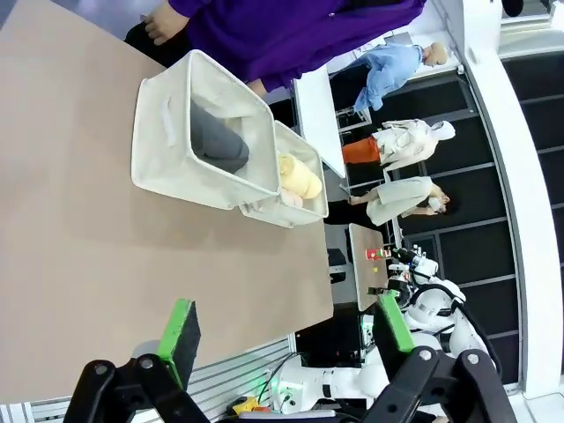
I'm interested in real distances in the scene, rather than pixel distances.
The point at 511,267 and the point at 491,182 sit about 114 cm from each other.
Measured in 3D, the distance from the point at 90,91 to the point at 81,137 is 9 cm.
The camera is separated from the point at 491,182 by 356 cm.
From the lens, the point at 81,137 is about 41 cm away.
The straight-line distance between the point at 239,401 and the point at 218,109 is 78 cm.
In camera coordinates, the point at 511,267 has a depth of 330 cm.
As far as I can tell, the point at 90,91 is 42 cm from the camera.
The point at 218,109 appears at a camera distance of 66 cm.
